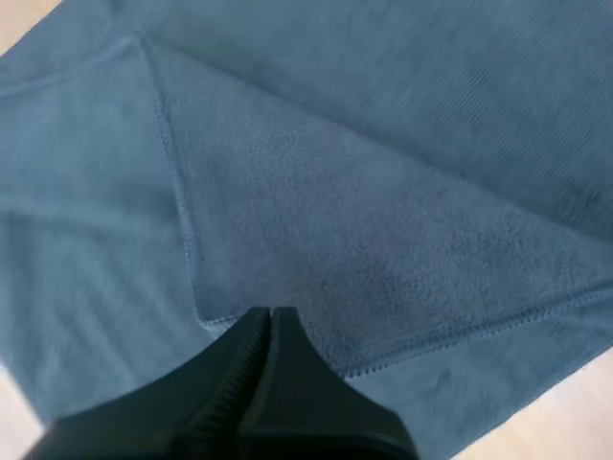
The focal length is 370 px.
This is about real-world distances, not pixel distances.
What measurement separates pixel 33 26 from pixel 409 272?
0.27 m

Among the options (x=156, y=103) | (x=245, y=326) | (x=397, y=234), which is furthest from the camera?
(x=156, y=103)

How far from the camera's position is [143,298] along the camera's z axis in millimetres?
222

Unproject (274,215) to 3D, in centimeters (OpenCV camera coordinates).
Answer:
(-2.1, -0.7, 20.1)

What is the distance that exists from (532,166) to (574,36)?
0.07 metres

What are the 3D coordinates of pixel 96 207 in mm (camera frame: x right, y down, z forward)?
(-130, -12, 222)

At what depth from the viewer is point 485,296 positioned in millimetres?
191

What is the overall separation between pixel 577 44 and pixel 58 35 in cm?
29.1

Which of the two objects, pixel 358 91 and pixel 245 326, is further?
pixel 358 91

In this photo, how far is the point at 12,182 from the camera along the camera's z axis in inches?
8.96

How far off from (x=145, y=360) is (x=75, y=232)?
0.09 metres

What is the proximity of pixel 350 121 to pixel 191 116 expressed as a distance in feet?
0.29

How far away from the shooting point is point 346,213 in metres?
0.20

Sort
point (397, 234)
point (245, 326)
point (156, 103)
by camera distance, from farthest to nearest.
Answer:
1. point (156, 103)
2. point (397, 234)
3. point (245, 326)

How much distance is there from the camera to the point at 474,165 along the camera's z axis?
19.7cm

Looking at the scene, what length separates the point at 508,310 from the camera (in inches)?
7.40

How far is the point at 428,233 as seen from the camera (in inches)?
7.61

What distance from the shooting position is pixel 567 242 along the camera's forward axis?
7.38 inches

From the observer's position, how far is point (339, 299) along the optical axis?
0.20 m

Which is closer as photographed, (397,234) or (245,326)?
(245,326)

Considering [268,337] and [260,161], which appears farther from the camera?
[260,161]

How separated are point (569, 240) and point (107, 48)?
0.28 m

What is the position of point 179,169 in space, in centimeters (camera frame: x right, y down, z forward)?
(-7.5, -3.3, 20.9)
